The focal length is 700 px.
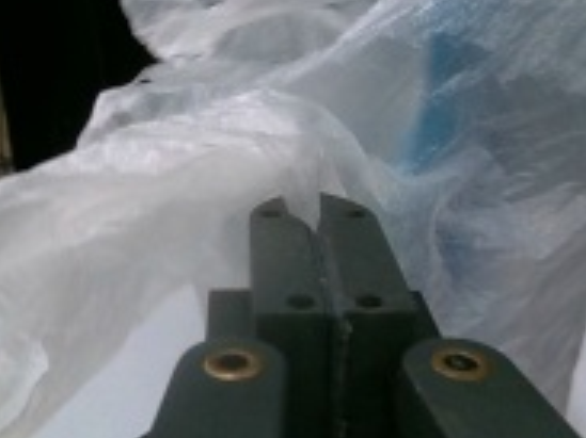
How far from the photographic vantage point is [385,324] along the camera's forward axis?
0.079 metres

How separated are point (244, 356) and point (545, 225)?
0.110 m

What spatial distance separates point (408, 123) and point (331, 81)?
23 millimetres

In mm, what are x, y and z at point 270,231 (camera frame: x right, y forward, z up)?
(-3, 101, -2)

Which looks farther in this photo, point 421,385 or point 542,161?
point 542,161

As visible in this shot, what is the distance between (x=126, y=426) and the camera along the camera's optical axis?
1.240ft

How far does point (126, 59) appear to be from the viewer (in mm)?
1493

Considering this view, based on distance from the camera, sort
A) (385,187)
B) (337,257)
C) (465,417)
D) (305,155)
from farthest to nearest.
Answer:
1. (385,187)
2. (305,155)
3. (337,257)
4. (465,417)

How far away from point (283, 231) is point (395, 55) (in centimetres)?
6.5

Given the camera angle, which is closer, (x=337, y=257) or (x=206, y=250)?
(x=337, y=257)

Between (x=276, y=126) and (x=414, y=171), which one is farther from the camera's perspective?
(x=414, y=171)

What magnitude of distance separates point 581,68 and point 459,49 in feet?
0.096

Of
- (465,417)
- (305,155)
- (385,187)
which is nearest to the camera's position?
(465,417)

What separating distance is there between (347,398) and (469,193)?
93 millimetres

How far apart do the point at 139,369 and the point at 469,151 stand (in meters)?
0.312

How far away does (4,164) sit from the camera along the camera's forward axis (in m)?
2.105

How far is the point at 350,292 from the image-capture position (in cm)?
8.2

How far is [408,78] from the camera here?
153 mm

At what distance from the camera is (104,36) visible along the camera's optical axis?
4.845ft

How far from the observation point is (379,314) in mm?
78

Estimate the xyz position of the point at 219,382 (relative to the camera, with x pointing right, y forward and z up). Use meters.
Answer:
(-0.007, 0.068, -0.016)

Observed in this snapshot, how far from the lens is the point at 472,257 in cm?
16.3

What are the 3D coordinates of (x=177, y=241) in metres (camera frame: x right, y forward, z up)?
(-0.022, 0.129, -0.004)
